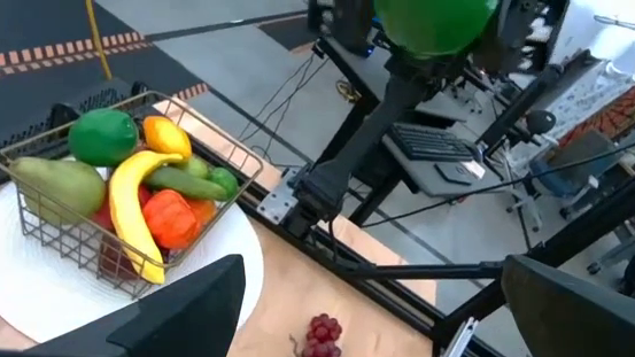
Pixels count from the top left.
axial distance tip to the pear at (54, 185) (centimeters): 29.7
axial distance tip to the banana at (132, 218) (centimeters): 31.6
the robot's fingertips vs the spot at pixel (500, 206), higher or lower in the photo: lower
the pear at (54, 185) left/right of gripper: left
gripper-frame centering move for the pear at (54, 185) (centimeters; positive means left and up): (32.7, -5.8)
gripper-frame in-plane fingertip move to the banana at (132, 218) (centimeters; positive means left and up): (25.8, -10.5)
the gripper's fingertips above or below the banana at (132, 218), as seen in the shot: below
